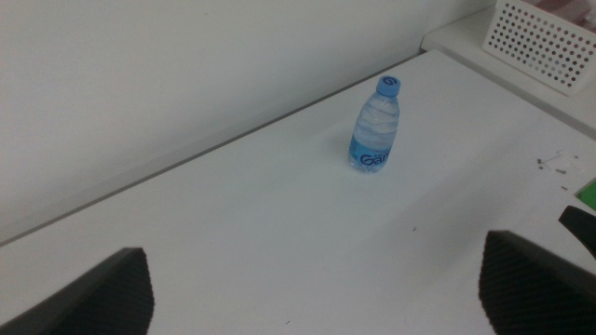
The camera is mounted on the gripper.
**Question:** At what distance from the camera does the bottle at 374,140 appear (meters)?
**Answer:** 0.633m or so.

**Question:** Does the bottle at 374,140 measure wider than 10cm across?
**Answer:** no

